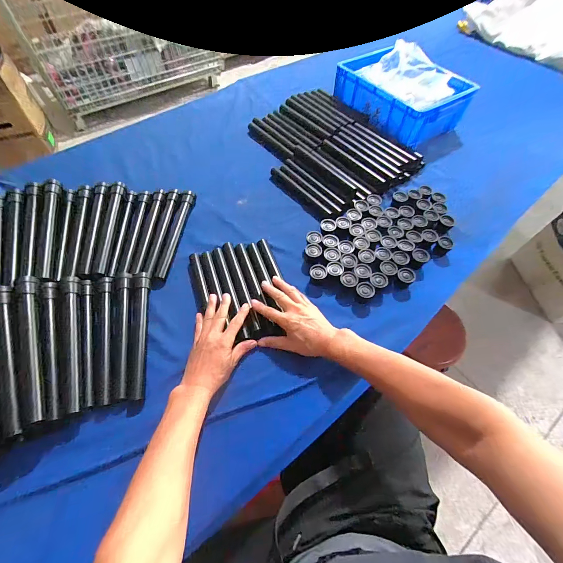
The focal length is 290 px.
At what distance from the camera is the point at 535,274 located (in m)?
1.283

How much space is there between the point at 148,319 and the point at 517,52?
5.181 ft

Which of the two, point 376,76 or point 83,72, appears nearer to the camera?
point 376,76

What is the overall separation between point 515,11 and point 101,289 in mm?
1643

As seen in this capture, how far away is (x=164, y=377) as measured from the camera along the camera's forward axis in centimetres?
49.6

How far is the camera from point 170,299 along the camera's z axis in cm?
57.6

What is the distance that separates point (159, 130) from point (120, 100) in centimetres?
148.9

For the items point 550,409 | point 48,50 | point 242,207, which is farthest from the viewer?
point 48,50

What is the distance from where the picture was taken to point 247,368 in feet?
1.693

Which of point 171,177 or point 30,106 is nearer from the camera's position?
point 171,177

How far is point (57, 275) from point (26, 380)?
199 mm

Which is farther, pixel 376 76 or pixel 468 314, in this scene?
pixel 468 314

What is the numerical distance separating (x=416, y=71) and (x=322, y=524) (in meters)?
1.126

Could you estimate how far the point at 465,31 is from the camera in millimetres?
1166

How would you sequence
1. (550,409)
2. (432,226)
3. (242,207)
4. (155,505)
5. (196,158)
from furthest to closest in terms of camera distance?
1. (550,409)
2. (196,158)
3. (242,207)
4. (432,226)
5. (155,505)

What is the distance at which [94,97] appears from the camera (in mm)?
1818

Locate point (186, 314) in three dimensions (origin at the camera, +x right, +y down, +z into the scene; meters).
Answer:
(-0.185, 0.063, 0.562)

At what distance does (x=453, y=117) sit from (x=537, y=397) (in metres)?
1.121

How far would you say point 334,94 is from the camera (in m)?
0.905

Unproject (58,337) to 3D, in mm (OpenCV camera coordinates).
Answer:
(-377, 95, 489)

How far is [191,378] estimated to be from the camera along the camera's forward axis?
45.1 centimetres

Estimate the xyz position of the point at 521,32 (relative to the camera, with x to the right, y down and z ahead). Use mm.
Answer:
(884, -916, 1065)

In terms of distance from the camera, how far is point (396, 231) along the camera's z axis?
0.637 m
